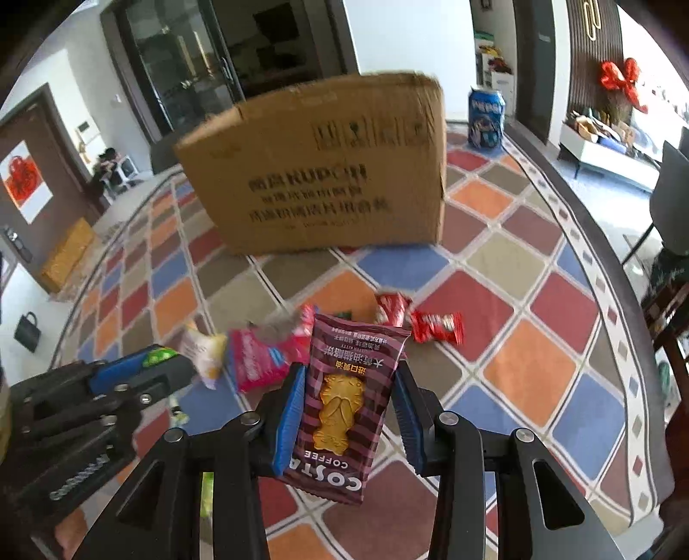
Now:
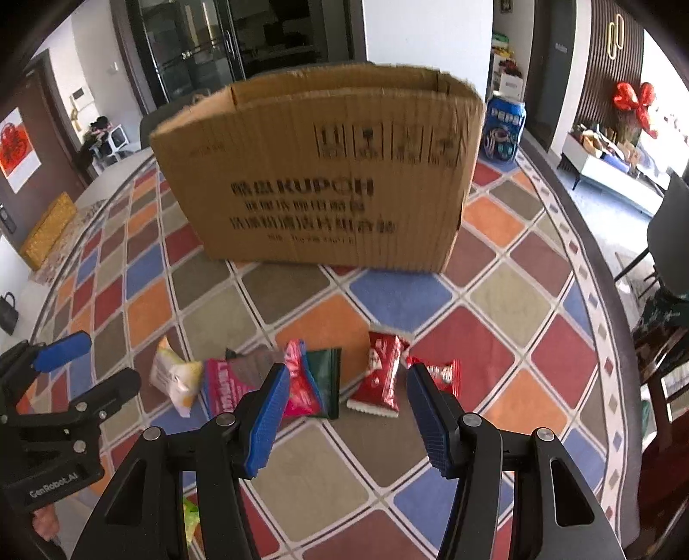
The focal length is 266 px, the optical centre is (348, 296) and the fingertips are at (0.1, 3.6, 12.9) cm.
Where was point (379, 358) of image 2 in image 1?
[385, 312]
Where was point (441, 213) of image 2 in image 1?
[423, 185]
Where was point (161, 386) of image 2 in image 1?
[190, 358]
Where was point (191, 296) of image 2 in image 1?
[215, 287]
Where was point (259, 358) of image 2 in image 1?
[278, 324]
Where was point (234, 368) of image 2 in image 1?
[256, 334]
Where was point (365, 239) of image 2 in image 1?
[366, 218]
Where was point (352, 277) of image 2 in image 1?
[358, 254]
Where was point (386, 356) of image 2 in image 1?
[391, 310]
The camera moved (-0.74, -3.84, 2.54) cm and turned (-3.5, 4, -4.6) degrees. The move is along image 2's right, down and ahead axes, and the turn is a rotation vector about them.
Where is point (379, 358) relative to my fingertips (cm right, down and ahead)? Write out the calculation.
In image 1: (385, 312)
Lens distortion: small
With the camera's turn undone = (385, 312) rotated by (3.5, -4, 4.6) degrees = (365, 298)
Disparity in y = 298 - 358 = -60 px
Pixels from centre = 298 - 296 = 2 px
Depth = (focal length × move down - pixels from centre × move ahead) / disparity = (266 × (-3.84) - 2 × 2.54) / (-60) = (-1021.44 - 5.08) / (-60) = -1026.52 / (-60) = 17.1 cm
Right of the camera = (x - centre x) × depth / focal length = (379 - 348) × 17.1 / 266 = 2.0 cm
Down from the camera = (y - centre y) × depth / focal length = (358 - 296) × 17.1 / 266 = 4.0 cm
From the fingertips = (right, down, depth) - fingertips = (2.0, 4.0, 17.1) - (0.1, 3.6, 12.9) = (1.9, 0.4, 4.2) cm
Is that point where the fingertips would close? no
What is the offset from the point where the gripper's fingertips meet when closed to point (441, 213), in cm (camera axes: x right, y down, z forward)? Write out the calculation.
In image 1: (423, 185)
Lens distortion: too large to triangulate
Depth by eye ≈ 15.9 cm
Right of the camera ≈ 6.0 cm
Down from the camera ≈ -5.4 cm
From the fingertips = (right, down, depth) - fingertips = (6.0, -5.4, 15.9) - (0.1, 3.6, 12.9) = (5.9, -9.0, 3.0) cm
Is that point where the fingertips would close? no
